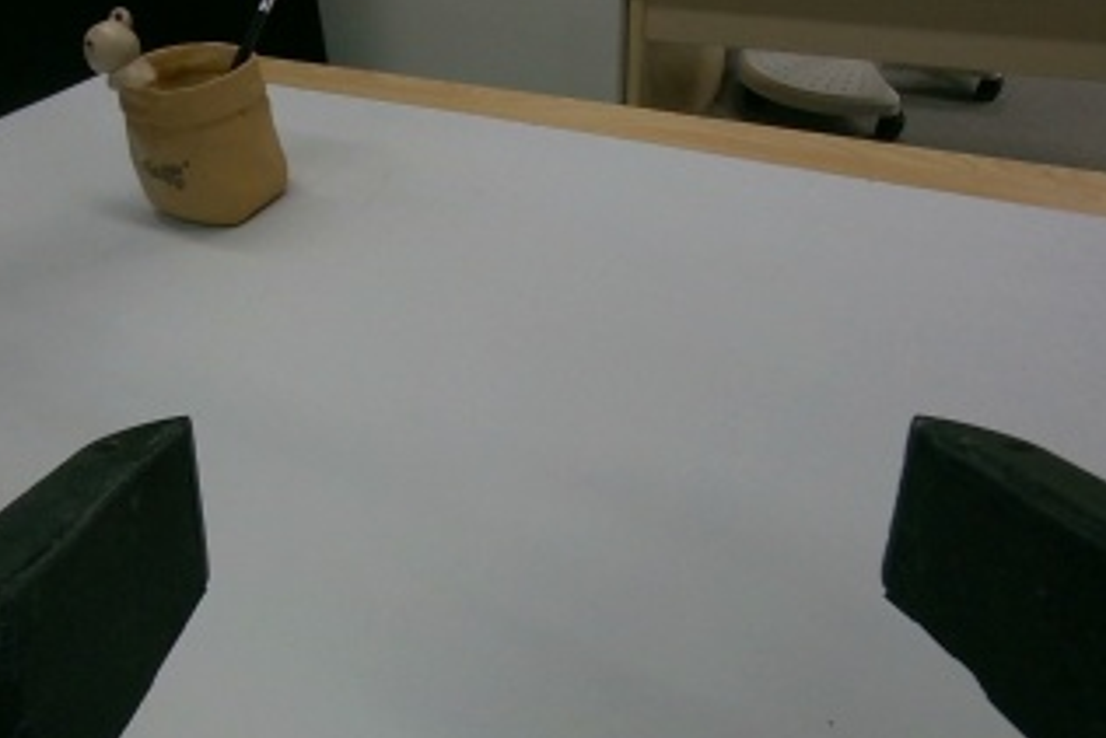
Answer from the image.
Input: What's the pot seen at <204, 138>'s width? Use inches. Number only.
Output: 3.1
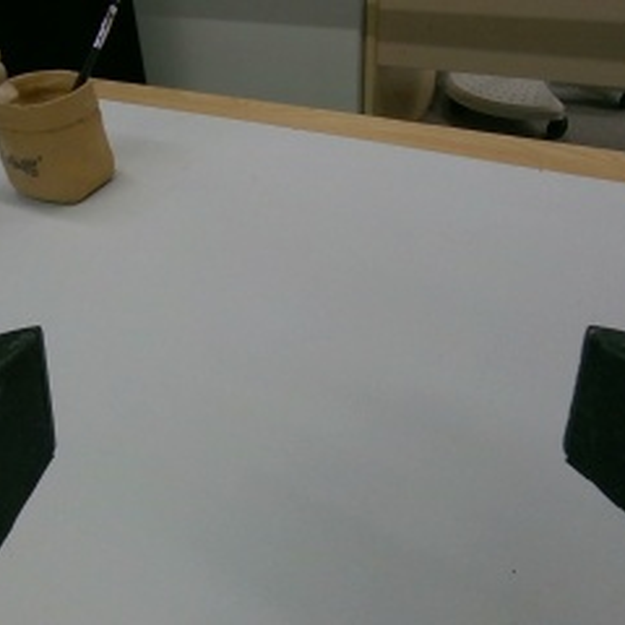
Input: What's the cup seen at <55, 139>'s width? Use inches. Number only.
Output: 3.0
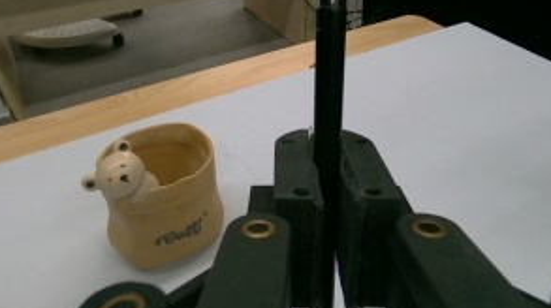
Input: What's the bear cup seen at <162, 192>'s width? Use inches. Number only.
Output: 2.9
